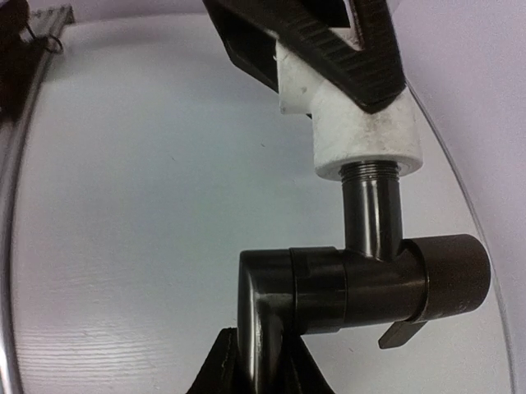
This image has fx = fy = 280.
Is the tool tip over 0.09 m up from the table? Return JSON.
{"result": true}
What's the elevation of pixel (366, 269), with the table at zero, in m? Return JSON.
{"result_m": 0.229}
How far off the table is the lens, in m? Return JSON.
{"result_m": 0.297}
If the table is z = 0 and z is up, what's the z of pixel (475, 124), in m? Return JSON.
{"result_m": 0.075}
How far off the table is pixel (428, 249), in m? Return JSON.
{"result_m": 0.235}
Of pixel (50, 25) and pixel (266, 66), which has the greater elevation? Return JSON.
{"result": "pixel (266, 66)"}
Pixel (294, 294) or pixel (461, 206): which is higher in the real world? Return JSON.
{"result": "pixel (294, 294)"}
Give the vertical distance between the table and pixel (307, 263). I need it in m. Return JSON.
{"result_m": 0.224}
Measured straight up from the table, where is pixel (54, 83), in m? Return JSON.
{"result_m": 0.000}
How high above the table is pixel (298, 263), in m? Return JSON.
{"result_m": 0.224}
